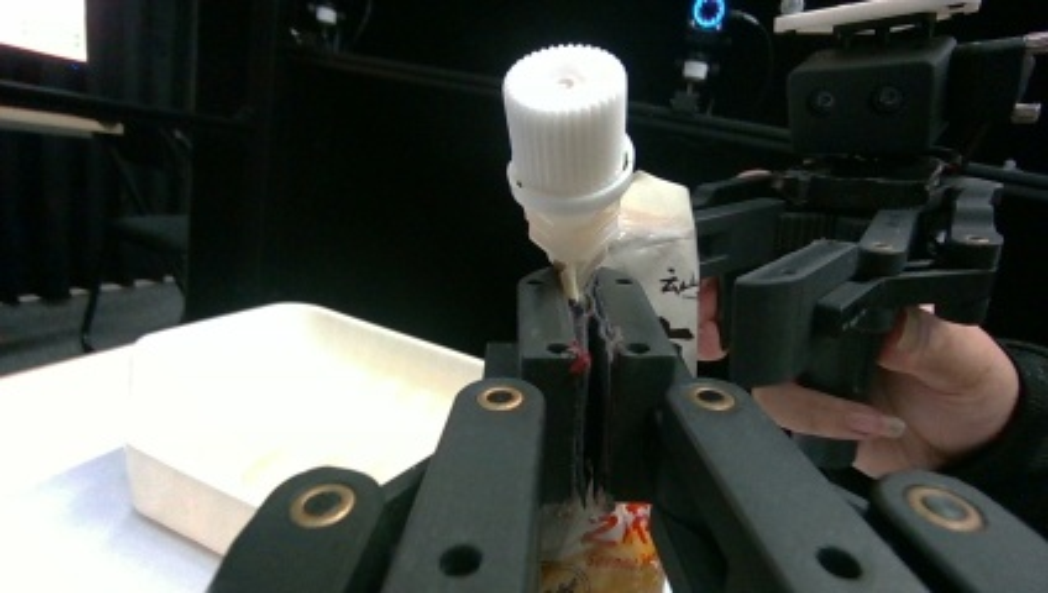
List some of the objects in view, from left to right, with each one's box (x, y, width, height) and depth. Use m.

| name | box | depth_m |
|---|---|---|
| white plastic tray | [126, 304, 356, 249] | 0.292 |
| orange snack package | [539, 502, 126, 91] | 0.111 |
| white plastic bag | [606, 170, 93, 206] | 0.137 |

